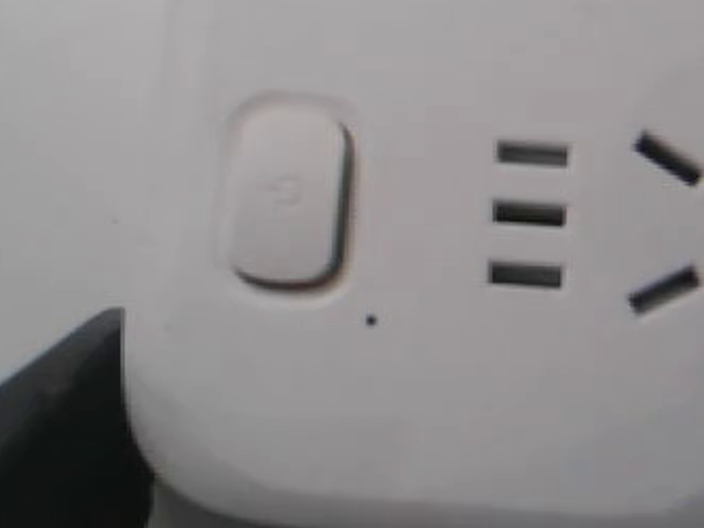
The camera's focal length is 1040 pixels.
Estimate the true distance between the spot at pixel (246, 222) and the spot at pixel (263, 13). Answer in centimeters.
2.2
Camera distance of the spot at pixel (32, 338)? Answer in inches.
5.7
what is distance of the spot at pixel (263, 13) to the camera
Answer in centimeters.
10.5
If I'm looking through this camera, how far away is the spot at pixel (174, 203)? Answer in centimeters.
10.4
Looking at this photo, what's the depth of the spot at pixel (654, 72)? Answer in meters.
0.100
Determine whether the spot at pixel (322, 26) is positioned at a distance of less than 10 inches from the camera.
Yes
